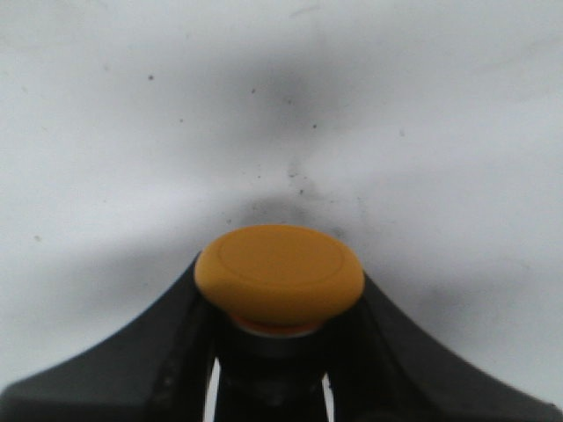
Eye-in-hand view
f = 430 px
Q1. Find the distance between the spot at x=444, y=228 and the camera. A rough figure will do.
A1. 151 millimeters

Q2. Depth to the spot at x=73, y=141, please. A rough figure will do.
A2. 140 millimeters

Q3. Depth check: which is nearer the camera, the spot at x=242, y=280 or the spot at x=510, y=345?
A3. the spot at x=242, y=280

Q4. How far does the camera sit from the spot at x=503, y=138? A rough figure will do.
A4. 146 millimeters

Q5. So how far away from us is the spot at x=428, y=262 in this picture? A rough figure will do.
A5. 153 millimeters

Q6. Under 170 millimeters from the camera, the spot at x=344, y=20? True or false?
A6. true

